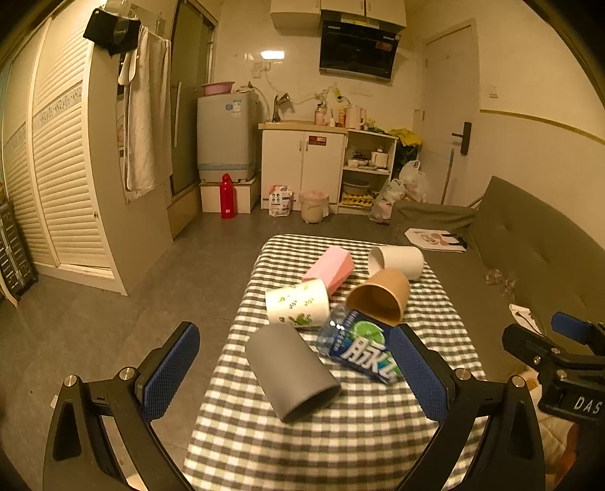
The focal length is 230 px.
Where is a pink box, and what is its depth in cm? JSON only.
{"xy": [335, 264], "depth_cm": 38.7}
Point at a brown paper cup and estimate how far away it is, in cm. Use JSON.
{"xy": [391, 285], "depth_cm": 29.1}
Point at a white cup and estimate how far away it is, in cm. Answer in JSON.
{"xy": [406, 260], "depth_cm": 40.4}
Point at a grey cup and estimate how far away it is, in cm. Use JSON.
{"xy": [295, 380], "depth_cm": 19.2}
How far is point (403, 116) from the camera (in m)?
1.894
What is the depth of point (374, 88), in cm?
177.6
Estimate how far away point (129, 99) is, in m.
0.739
